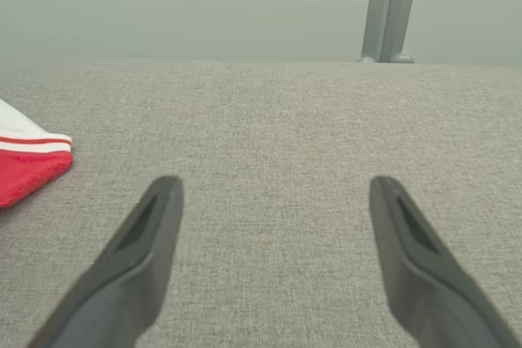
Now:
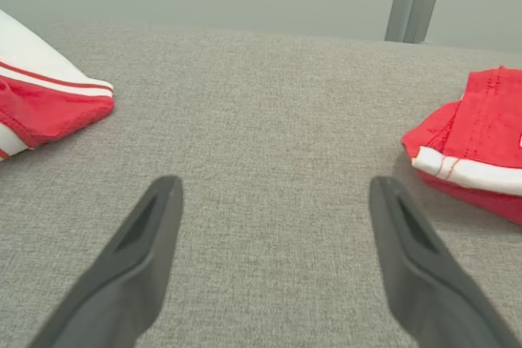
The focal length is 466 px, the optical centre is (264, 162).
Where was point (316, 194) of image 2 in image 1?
[285, 248]
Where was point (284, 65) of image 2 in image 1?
[252, 100]
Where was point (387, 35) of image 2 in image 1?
[363, 54]
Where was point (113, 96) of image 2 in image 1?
[71, 150]
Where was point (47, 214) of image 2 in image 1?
out of view
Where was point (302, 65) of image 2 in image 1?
[271, 98]
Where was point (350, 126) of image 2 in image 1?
[321, 165]
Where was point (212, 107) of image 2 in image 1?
[176, 153]
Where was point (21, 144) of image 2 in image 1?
out of view
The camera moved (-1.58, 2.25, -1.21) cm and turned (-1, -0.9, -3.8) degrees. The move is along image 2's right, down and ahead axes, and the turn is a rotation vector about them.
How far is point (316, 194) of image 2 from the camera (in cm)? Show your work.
In image 1: (285, 248)
Lens distortion: small
Without the rotation = (285, 248) rotated by (1, 0.9, 3.8) degrees = (287, 241)
Parallax in y = 241 - 194 = 47 px
Pixels from centre = 241 - 162 = 79 px
Depth = (focal length * move down - pixels from centre * move ahead) / parallax = (466 * 2.25 - 79 * (-1.21)) / 47 = (1048.5 - (-95.59)) / 47 = 1144.09 / 47 = 24.3 cm
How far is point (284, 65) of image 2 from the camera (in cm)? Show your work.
In image 1: (252, 100)
Lens distortion: small
Without the rotation = (252, 100) rotated by (1, 0.9, 3.8) degrees = (264, 91)
Parallax in y = 91 - 65 = 26 px
Pixels from centre = 91 - 162 = -71 px
Depth = (focal length * move down - pixels from centre * move ahead) / parallax = (466 * 2.25 - (-71) * (-1.21)) / 26 = (1048.5 - 85.91) / 26 = 962.59 / 26 = 37.0 cm
